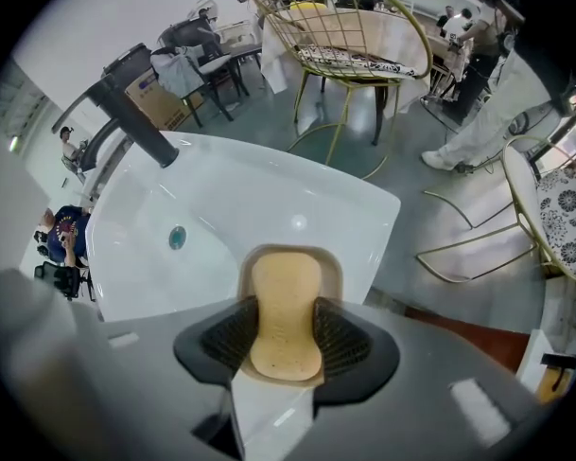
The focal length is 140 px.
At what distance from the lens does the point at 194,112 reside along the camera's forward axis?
858 mm

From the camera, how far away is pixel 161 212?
0.31 metres

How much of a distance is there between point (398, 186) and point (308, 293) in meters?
0.81

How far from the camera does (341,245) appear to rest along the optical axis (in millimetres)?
123

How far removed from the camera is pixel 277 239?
0.14 m

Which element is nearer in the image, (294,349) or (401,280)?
(294,349)

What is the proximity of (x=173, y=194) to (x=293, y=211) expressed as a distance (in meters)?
0.19

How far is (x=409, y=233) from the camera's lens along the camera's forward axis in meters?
0.56

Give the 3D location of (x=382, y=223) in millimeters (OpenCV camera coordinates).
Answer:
(86, -6, 117)

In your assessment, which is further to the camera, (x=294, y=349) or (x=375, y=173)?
(x=375, y=173)

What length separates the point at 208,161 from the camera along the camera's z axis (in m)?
0.18

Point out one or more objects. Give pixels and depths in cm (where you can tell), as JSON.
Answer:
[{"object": "round drain", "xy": [177, 237], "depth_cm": 29.4}, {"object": "gold wire chair", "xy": [359, 47]}, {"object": "black faucet", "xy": [131, 108]}, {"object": "white sink", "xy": [264, 187], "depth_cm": 14.9}, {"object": "beige dish", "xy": [335, 266]}]

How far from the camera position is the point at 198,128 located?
1.02 m

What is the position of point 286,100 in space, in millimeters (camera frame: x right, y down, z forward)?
(-13, -1062, 932)

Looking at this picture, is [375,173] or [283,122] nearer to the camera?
[375,173]

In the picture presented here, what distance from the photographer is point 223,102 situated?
42.39 inches

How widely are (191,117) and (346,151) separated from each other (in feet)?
5.34

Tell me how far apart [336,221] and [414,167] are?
92.9 centimetres
